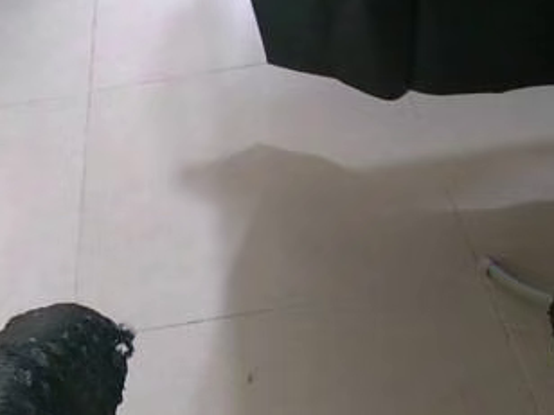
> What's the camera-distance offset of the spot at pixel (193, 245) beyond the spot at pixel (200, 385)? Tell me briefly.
0.159m.
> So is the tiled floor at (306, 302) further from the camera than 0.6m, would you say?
yes
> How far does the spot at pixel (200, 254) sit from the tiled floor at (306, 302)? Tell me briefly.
Around 0.177m.
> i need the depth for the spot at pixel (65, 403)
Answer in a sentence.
The spot at pixel (65, 403) sits about 0.080m away.
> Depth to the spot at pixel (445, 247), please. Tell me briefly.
Roughly 1.013m from the viewpoint.
